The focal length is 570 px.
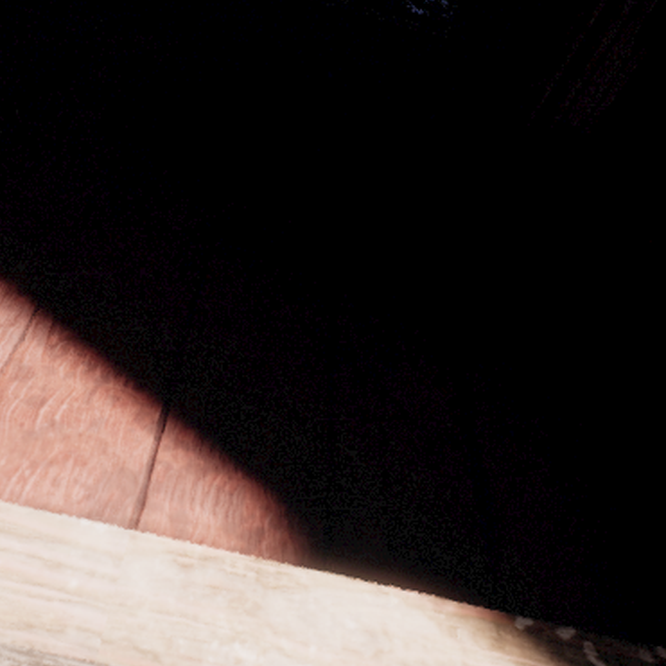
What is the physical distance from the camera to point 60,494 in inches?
26.4

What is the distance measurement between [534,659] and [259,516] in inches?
13.2

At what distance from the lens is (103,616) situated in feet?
1.71

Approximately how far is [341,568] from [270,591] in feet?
0.55

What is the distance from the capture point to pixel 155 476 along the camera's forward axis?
732mm

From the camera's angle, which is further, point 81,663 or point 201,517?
point 201,517

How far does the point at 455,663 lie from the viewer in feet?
2.04

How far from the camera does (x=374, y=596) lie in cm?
64

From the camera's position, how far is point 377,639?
607 mm

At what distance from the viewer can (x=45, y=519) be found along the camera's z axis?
1.83 feet

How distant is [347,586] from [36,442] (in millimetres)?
425

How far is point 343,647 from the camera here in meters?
0.59

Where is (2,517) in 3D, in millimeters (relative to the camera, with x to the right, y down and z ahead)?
(-338, 190, 542)

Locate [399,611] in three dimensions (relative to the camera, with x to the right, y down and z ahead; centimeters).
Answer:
(6, 30, 64)

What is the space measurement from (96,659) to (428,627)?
1.11ft

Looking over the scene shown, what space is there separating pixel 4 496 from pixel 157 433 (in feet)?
0.68

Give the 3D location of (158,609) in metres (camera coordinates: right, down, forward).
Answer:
(-0.17, 0.27, 0.54)

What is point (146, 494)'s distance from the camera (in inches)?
28.0

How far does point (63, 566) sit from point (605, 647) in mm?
592
